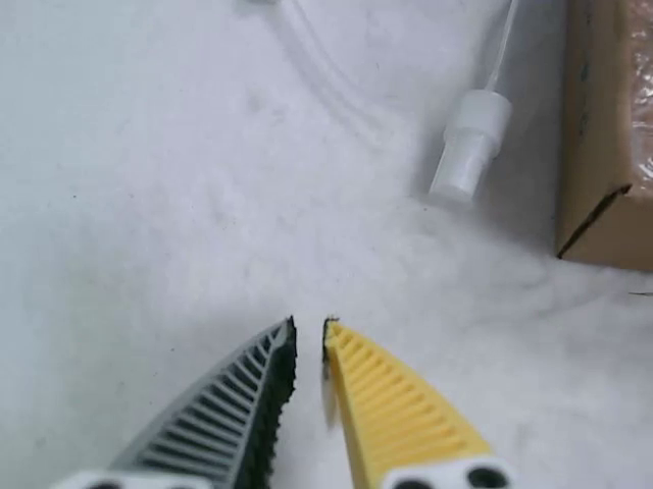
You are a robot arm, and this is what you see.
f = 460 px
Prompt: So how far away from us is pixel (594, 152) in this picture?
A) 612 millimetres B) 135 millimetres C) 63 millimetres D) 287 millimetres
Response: B

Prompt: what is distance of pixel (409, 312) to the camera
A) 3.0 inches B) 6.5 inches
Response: B

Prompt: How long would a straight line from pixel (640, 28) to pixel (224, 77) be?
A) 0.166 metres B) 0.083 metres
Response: A

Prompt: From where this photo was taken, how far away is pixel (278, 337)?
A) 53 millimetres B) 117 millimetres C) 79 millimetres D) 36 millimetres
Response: B

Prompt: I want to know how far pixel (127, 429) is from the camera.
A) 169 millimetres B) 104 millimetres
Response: A

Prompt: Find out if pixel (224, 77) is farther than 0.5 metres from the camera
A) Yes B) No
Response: B

